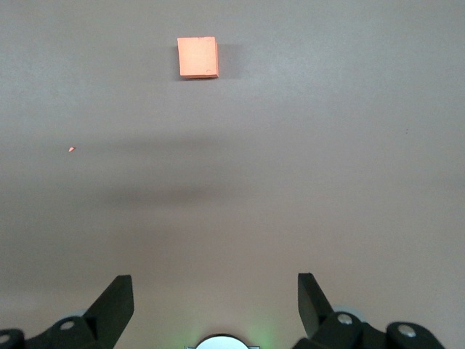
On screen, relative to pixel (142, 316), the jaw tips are higher.
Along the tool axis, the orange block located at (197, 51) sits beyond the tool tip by 342 mm.
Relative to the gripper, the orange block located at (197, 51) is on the left.
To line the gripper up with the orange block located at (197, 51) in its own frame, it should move 48 mm to the left and 233 mm up.
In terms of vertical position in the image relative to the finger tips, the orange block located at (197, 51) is further up.
